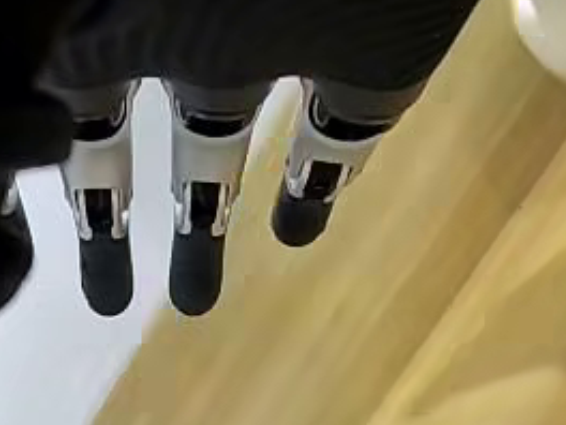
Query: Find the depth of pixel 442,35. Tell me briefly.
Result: Roughly 0.080 m from the viewpoint.
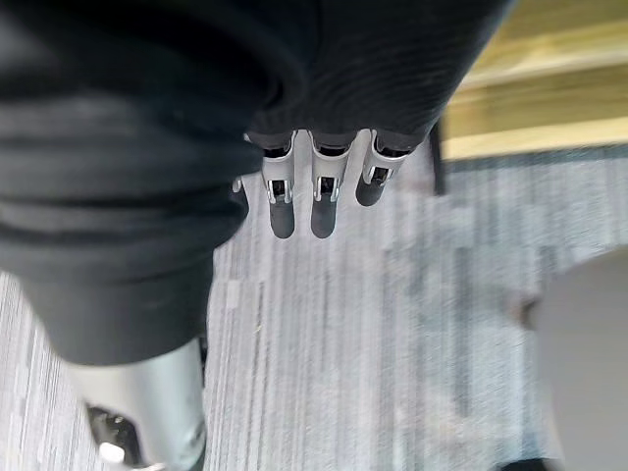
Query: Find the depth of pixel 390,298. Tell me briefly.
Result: Roughly 0.563 m from the viewpoint.
